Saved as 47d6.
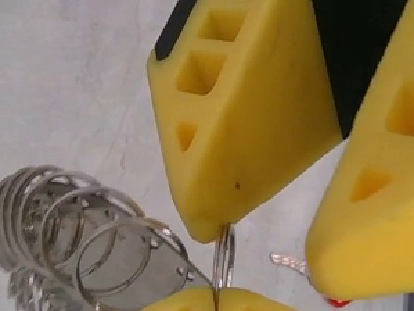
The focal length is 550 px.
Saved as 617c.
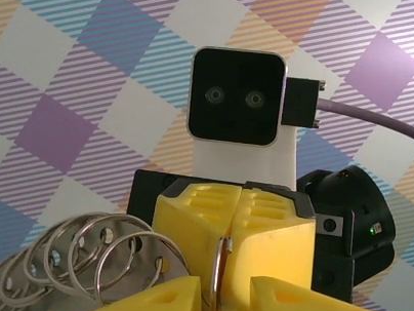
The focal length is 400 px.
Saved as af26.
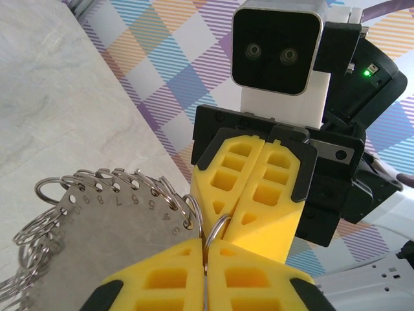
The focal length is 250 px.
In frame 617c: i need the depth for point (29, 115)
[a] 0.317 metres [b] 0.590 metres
b
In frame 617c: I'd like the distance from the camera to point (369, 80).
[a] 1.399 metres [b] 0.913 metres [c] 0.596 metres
c
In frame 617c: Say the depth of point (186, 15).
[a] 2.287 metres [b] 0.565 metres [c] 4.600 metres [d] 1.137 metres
b
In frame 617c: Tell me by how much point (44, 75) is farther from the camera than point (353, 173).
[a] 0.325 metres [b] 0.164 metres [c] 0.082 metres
a
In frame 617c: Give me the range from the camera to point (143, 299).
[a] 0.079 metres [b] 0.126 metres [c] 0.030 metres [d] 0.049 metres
a
